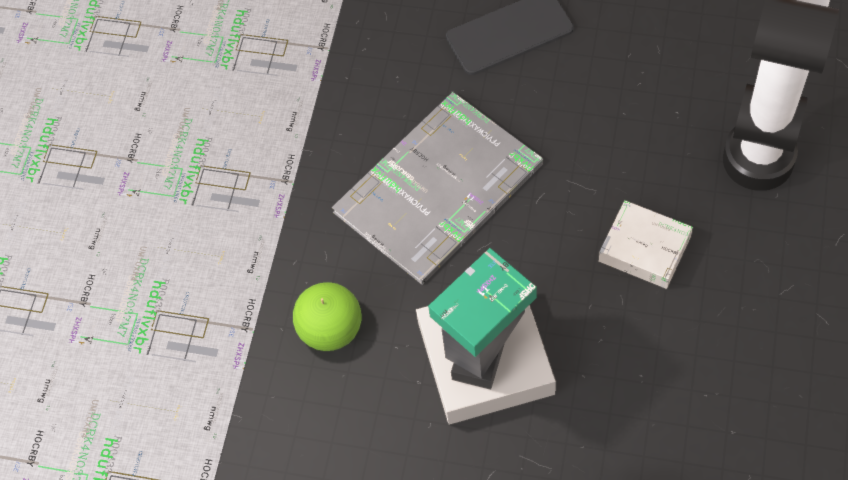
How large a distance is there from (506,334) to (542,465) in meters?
0.148

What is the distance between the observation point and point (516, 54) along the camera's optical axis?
178.2cm

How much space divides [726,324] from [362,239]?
427mm

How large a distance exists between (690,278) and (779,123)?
203mm

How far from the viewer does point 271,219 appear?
249.0cm

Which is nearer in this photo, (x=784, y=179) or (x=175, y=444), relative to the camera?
(x=784, y=179)

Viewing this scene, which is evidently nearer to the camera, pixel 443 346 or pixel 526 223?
pixel 443 346

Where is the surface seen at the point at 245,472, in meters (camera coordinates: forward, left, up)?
(1.563, 0.194, -0.252)

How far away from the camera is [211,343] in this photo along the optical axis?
239.0 cm

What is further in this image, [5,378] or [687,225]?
[5,378]

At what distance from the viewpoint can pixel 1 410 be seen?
7.740 feet

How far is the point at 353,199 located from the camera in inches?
66.75

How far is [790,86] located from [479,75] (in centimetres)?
45.1

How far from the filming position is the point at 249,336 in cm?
239.1

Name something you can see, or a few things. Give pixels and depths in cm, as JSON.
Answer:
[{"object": "box", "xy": [645, 244], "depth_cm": 162.8}]

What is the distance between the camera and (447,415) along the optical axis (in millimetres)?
1547

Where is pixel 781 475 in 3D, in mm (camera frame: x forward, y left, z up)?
(1523, -378, -249)

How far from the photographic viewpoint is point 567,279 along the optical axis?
1644 mm
